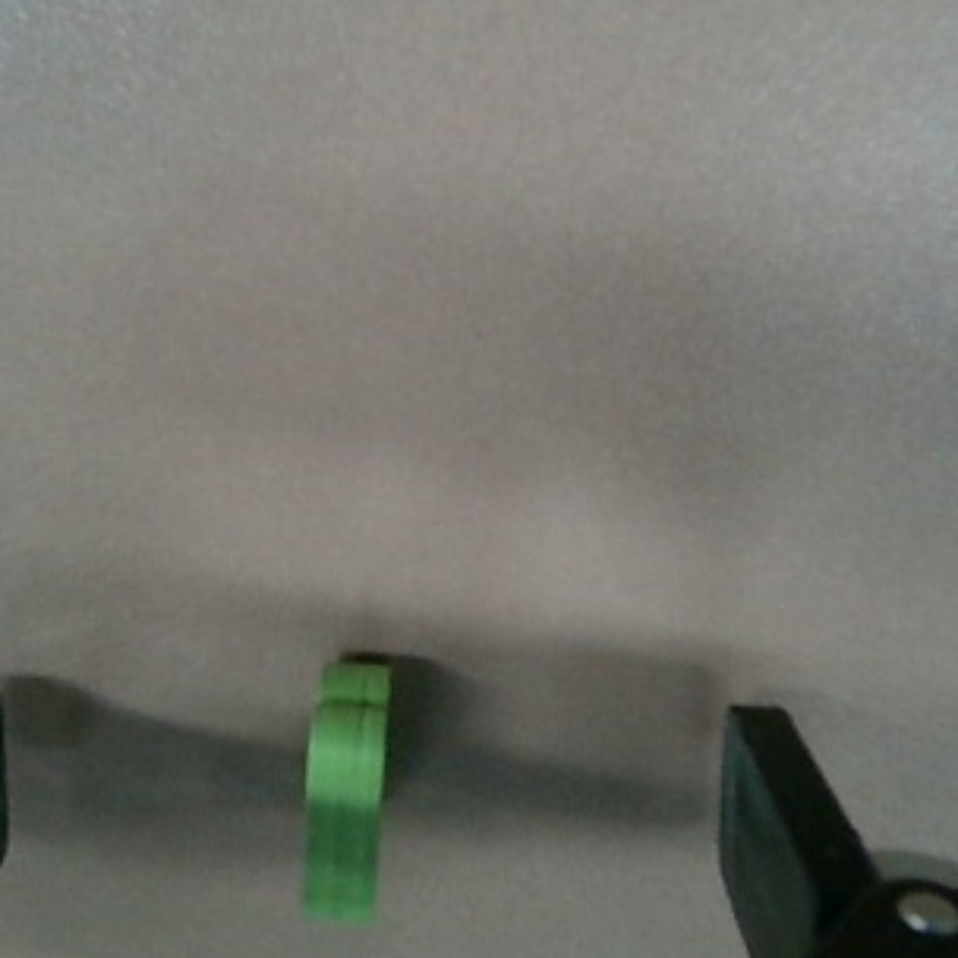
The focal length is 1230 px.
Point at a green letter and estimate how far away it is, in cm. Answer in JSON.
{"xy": [351, 792], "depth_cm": 13.0}
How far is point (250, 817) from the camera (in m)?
0.152
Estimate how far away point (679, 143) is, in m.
0.140
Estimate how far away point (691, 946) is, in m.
0.155
